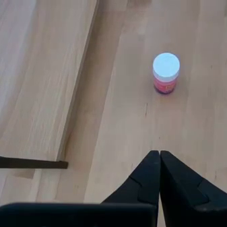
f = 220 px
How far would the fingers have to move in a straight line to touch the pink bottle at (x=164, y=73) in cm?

22.5 centimeters.

